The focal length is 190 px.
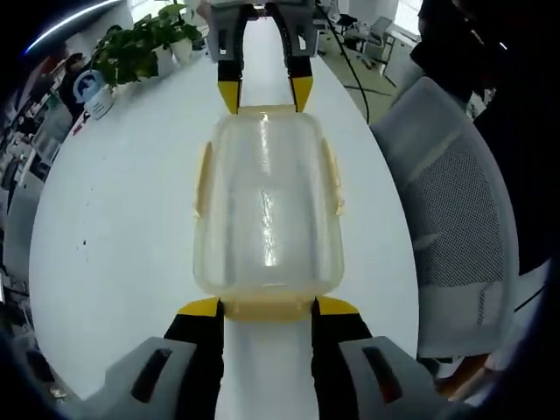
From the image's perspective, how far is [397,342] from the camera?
0.552 ft

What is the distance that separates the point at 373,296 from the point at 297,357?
12.3 cm

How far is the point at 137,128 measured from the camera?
32.4 cm

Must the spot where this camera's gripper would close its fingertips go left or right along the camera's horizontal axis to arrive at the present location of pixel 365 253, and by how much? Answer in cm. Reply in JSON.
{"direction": "right", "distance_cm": 12.1}

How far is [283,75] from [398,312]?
546mm

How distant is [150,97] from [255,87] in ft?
1.085

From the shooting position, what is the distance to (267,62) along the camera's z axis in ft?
1.364

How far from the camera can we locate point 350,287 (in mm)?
205

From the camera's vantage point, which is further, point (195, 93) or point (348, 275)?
point (195, 93)

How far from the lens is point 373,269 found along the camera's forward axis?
0.212 m

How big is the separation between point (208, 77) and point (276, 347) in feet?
1.989

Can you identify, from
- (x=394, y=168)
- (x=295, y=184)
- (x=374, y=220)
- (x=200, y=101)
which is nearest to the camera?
(x=295, y=184)

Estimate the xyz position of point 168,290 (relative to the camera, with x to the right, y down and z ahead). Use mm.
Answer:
(-143, 104, 202)

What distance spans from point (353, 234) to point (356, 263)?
3.9 centimetres

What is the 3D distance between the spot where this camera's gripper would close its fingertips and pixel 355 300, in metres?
0.140

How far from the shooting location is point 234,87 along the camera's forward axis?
0.489 feet

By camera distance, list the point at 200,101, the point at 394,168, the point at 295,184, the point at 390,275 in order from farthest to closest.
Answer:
1. the point at 200,101
2. the point at 394,168
3. the point at 390,275
4. the point at 295,184

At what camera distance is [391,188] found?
0.845 feet

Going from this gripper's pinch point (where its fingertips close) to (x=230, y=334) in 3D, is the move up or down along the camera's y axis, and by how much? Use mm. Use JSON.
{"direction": "down", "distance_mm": 97}

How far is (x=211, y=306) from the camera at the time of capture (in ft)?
0.287

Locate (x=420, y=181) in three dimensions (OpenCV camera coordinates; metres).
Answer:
(0.237, -0.050, 0.231)

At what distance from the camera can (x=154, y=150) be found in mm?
292

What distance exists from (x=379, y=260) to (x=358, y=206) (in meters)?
0.082

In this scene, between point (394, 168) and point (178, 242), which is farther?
point (394, 168)

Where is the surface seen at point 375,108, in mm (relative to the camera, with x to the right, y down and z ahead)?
(1016, -1057, 1459)

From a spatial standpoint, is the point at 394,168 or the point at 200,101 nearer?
the point at 394,168

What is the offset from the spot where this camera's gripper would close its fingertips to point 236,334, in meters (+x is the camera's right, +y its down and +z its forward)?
(-0.044, 0.096, 0.060)
